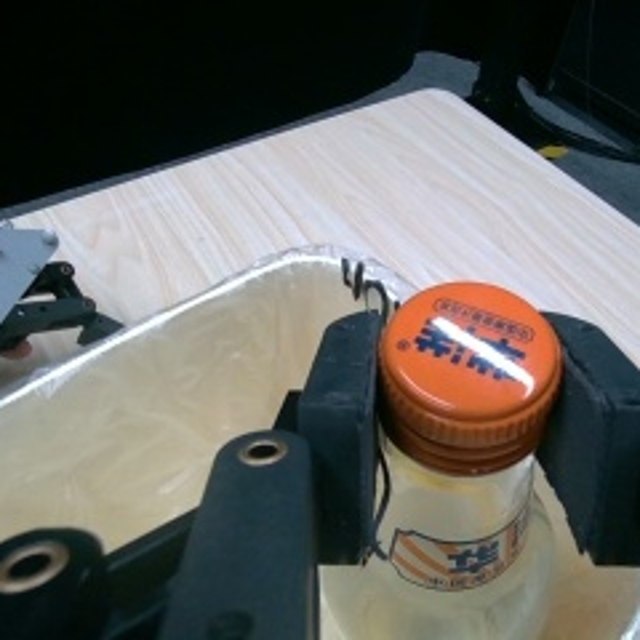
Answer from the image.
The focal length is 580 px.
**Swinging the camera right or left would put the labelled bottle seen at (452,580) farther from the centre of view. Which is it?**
Left.

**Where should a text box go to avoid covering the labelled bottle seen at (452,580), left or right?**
Left.

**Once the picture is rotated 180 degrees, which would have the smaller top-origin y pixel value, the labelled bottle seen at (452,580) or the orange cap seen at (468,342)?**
The labelled bottle.

